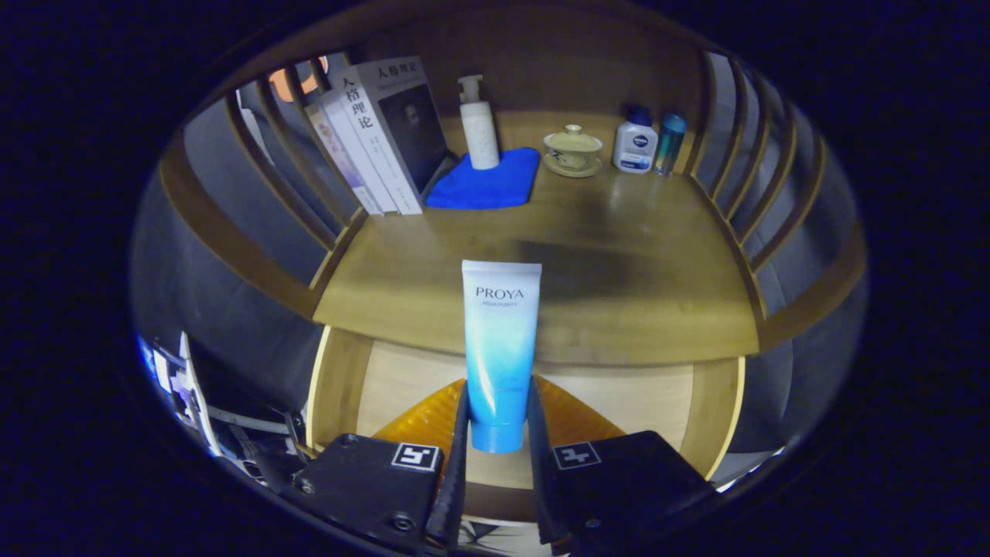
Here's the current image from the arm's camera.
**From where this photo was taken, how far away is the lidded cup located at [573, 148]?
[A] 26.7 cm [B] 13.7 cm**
[A]

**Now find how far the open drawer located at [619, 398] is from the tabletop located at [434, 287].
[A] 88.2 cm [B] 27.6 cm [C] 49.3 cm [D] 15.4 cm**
[B]

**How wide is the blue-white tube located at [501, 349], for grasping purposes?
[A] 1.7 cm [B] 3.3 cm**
[B]

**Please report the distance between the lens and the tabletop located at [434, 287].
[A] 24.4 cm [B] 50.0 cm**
[A]

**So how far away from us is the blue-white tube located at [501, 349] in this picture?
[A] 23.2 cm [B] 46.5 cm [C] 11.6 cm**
[C]

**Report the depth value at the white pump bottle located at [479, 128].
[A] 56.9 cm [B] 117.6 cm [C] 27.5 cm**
[C]

